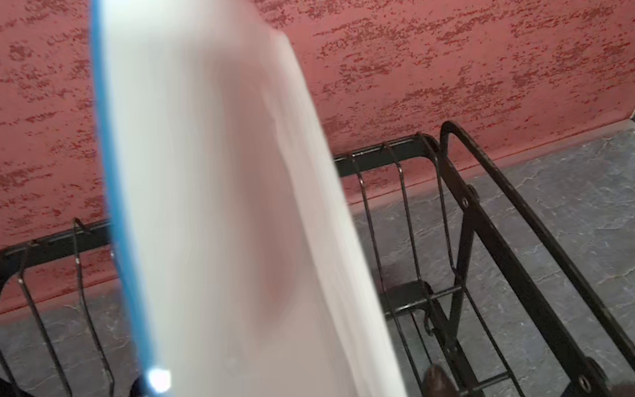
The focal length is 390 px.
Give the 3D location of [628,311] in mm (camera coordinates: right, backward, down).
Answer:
(324, -392, 109)

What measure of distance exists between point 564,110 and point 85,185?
0.636 meters

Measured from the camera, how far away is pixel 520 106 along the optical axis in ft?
1.709

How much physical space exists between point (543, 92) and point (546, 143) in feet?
0.276

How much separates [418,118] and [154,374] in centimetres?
45.8

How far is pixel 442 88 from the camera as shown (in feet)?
1.540

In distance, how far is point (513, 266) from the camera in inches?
7.08

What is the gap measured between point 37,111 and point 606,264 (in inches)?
23.99

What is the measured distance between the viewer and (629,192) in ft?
1.579

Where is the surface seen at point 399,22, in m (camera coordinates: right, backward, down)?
(0.088, -0.398, -0.175)

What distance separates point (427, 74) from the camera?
17.73 inches

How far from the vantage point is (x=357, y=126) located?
479 millimetres

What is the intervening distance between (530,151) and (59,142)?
0.593 meters

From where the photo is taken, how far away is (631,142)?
0.534 m

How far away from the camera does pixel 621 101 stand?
0.564m

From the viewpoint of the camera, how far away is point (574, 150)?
0.544 metres

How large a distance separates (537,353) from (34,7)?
53.4 cm

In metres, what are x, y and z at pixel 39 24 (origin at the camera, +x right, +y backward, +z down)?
(-0.229, -0.336, -0.137)
